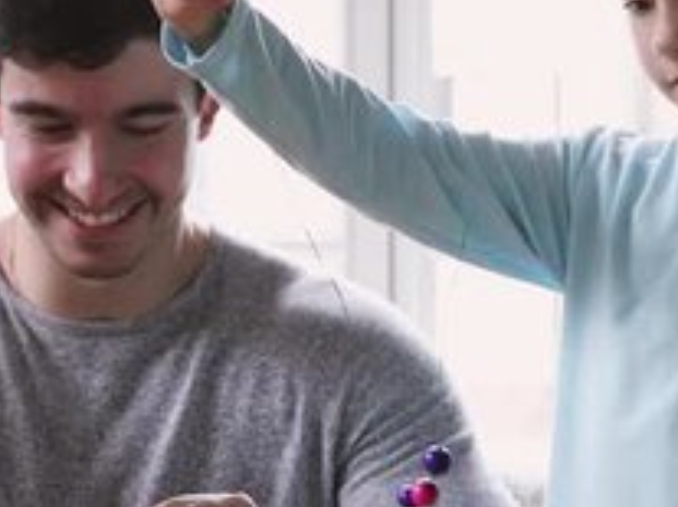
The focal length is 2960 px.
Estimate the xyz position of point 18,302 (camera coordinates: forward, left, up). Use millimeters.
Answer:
(2287, 249, -38)

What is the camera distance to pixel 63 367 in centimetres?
227

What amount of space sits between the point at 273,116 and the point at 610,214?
0.22 metres

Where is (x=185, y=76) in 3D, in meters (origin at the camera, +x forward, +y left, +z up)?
(2.15, 0.11, 0.13)

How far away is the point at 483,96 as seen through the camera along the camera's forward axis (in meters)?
3.31

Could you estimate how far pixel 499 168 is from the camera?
1853mm

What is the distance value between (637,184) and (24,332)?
0.63 meters

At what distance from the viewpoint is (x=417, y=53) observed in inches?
130

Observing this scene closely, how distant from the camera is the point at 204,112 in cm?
225

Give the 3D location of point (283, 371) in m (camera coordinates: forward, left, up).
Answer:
(2.26, 0.04, -0.09)

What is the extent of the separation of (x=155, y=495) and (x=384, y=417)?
18cm

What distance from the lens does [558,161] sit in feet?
6.11

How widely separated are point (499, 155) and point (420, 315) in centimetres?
144

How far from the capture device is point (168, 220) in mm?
2247

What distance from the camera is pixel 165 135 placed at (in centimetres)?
217

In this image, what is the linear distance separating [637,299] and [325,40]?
5.21 ft

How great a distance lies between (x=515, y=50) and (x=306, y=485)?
1.15 m

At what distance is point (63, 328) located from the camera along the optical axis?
227 cm
